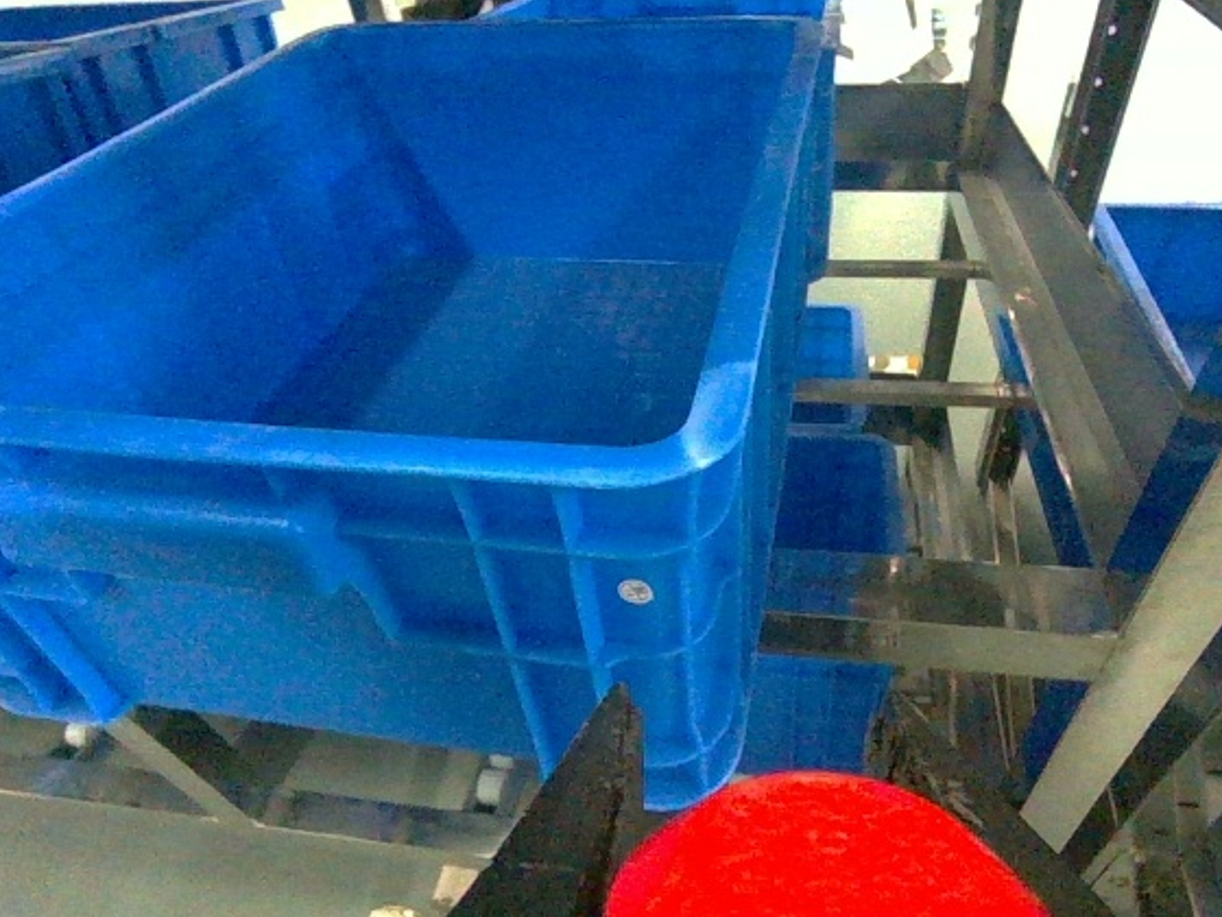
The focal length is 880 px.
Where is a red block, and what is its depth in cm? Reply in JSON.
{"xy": [825, 900], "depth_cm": 6.1}
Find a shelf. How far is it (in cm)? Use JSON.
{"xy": [1185, 564], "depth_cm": 34.0}
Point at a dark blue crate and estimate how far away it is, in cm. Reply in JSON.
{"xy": [402, 343], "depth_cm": 57.9}
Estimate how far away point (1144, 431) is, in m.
0.483
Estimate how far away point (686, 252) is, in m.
0.625
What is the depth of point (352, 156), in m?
0.592
